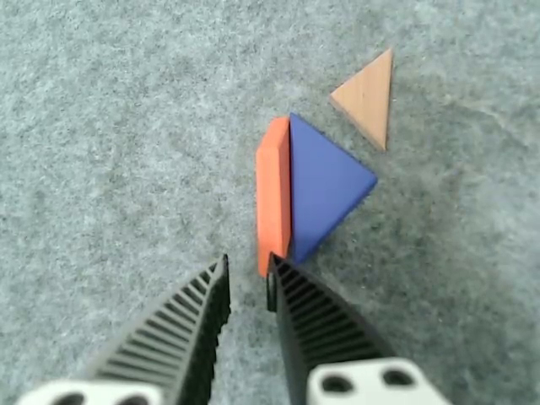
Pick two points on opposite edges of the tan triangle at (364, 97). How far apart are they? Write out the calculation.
True span ~ 2.3 cm
Opposite edges: (330, 95), (389, 99)
Span in the image = sqrt((389 - 330)**2 + (99 - 95)**2) = 59 px
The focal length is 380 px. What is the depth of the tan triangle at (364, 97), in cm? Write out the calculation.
Depth = focal length * true span / span in the image = 380 * 2.3 / 59 = 14.8 cm
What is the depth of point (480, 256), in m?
0.136
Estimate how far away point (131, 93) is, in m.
0.187
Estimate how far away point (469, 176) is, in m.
0.141
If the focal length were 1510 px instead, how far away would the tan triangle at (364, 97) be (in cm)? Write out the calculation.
Depth = focal length * true span / span in the image = 1510 * 2.3 / 59 = 58.9 cm
